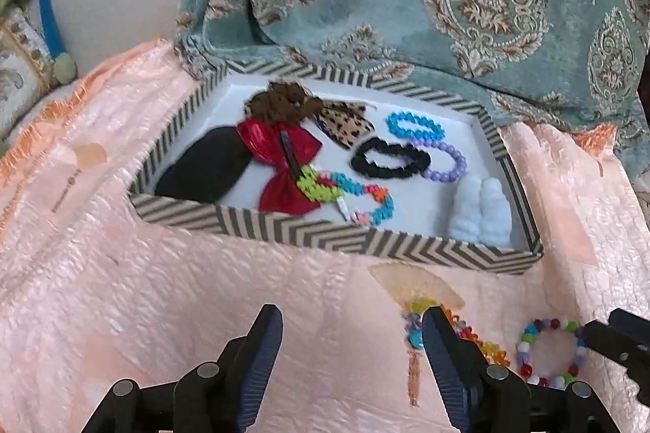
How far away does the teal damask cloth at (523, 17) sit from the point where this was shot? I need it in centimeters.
31.9 centimeters
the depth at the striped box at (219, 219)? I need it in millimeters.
194 millimeters
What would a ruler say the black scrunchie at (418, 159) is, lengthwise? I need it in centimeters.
6.9 centimeters
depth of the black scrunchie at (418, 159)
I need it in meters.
0.271 meters
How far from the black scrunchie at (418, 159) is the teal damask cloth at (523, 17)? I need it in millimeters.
344 millimeters
